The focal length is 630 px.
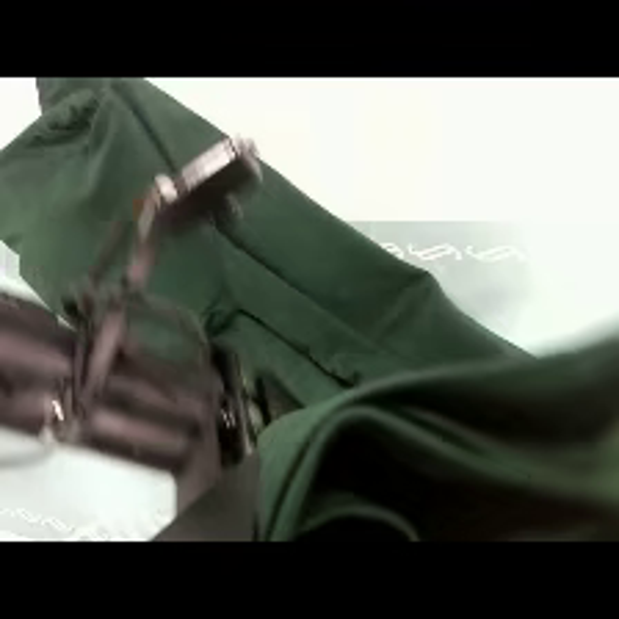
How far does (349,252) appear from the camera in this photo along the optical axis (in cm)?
40.8

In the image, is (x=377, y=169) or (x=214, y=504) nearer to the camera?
(x=214, y=504)

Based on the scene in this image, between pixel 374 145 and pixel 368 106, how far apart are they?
0.03 m

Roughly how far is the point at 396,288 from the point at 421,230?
4.0 centimetres

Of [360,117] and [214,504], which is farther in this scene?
[360,117]

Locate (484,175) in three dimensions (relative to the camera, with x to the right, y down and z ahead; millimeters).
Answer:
(131, -102, 383)

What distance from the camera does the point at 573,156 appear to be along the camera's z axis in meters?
0.36

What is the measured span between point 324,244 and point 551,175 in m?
0.14

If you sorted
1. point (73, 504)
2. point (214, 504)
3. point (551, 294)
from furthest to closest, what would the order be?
point (73, 504), point (551, 294), point (214, 504)

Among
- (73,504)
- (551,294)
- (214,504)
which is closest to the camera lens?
(214,504)

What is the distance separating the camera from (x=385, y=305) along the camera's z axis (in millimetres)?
403

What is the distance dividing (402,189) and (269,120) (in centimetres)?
10.9

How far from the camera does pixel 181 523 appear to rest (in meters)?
0.14

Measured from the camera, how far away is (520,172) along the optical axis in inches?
14.75

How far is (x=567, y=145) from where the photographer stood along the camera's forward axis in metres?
0.36

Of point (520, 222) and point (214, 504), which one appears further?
point (520, 222)

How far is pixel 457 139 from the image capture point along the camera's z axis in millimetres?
390

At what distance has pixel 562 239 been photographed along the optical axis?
36.5 centimetres

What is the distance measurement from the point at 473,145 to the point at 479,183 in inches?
0.94

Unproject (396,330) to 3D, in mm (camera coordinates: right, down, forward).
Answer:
(81, -9, 400)

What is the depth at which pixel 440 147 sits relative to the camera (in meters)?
0.39

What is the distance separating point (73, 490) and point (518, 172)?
0.43m

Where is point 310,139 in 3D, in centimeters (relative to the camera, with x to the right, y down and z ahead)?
(2.9, -13.9, 43.0)
